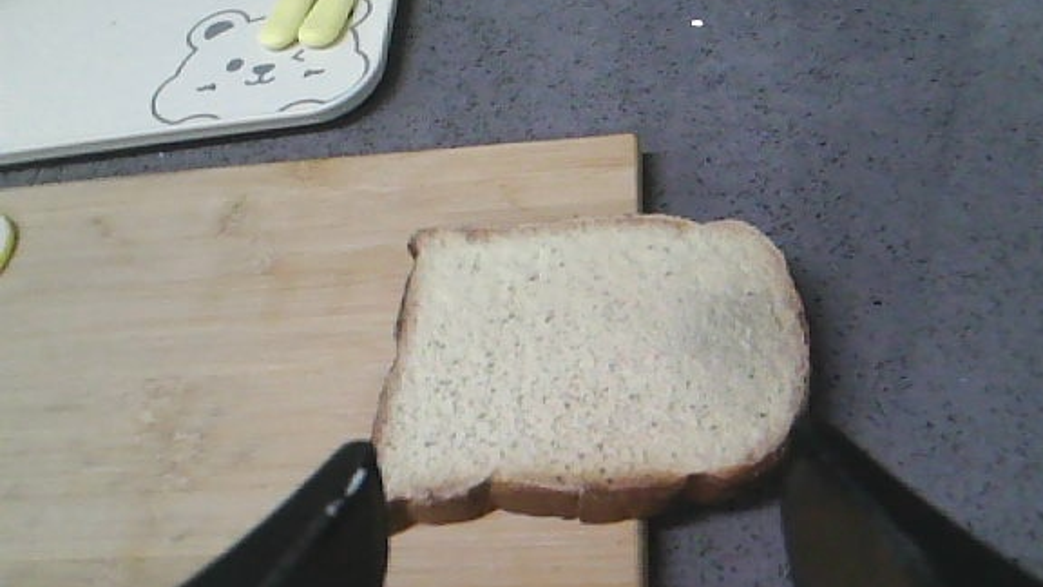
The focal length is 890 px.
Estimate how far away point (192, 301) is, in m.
0.353
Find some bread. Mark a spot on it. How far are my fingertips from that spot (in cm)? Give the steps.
Where the fingertips would meet: at (596, 497), depth ≈ 11.7 cm
Bread: at (593, 368), depth ≈ 28.9 cm
Ahead = object depth - fingertip depth = 28.9 - 11.7 = 17.2 cm
Right of the fingertips ≈ 0.3 cm
Down from the fingertips ≈ 0.6 cm
Distance = sqrt(ahead^2 + right^2 + down^2) = sqrt(17.2^2 + 0.3^2 + 0.6^2) = 17.2 cm
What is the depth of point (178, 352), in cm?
33.9
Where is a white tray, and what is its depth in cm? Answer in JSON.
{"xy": [131, 11], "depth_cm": 52.0}
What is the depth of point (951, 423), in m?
0.289
